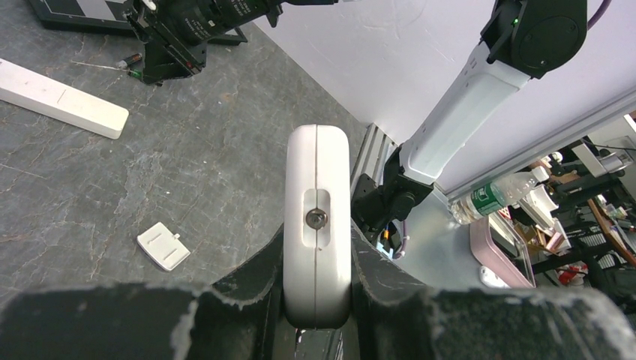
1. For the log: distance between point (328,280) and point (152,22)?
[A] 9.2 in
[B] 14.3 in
B
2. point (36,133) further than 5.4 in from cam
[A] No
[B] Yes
B
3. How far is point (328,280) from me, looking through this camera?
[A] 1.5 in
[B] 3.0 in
B
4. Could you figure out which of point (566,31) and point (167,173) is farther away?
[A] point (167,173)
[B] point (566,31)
A
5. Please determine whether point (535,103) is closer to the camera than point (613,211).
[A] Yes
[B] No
A
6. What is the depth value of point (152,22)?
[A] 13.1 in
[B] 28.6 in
A
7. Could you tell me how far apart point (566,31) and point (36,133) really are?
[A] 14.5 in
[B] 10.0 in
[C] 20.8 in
C
